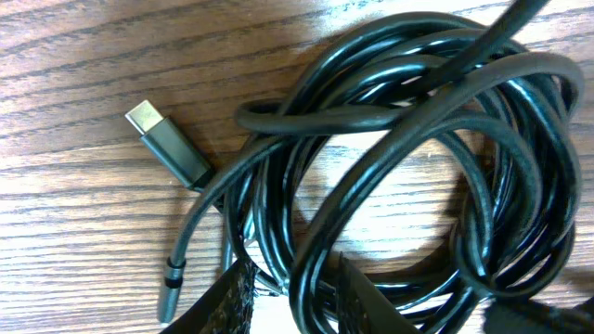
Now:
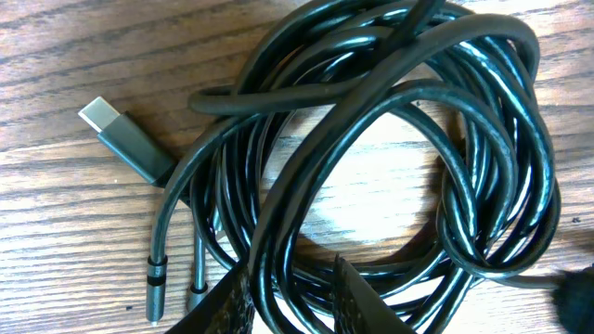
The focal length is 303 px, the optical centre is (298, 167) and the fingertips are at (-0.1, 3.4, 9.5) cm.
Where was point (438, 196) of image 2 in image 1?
[458, 214]
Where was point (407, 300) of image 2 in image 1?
[418, 310]
